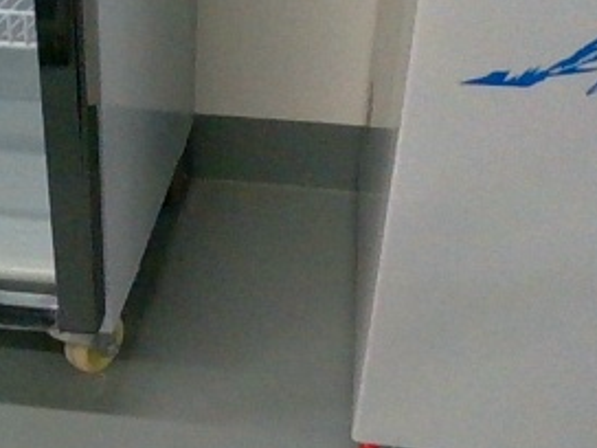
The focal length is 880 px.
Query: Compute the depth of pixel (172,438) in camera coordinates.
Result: 80.3 centimeters
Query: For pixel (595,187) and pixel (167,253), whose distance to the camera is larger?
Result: pixel (167,253)
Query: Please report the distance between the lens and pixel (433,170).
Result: 61.1 centimeters
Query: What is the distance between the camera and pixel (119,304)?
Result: 74.3 centimeters
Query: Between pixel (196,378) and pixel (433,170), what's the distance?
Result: 38.1 centimeters
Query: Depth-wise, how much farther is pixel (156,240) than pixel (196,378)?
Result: 22.3 centimeters
